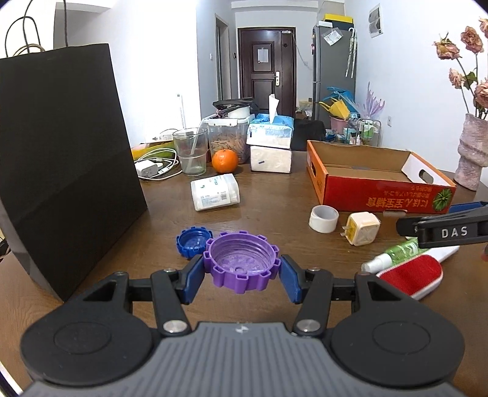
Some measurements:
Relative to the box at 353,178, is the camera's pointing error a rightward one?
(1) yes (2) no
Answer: 2
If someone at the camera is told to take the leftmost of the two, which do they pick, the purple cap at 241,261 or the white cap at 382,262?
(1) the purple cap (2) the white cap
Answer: 1
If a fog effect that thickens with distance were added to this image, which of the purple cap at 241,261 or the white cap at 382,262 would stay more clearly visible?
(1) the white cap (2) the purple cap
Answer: 2
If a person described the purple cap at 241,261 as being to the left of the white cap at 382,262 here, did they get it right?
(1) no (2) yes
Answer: 2
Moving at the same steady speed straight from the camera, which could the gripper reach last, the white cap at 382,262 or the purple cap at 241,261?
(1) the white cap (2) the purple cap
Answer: 1
